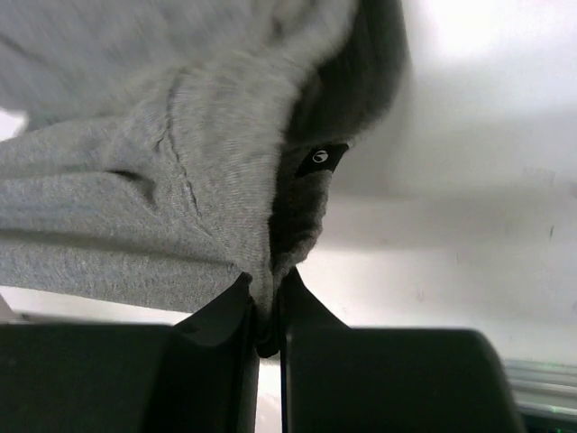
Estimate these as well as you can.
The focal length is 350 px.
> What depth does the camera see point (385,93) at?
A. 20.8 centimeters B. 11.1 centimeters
A.
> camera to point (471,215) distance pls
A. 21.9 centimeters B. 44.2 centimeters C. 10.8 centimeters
A.
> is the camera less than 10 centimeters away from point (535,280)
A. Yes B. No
B.
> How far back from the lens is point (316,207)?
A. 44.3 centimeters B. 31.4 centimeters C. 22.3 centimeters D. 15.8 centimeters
D.
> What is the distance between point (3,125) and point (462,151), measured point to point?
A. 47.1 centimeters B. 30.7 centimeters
A.
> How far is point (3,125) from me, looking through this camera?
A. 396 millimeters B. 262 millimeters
A.
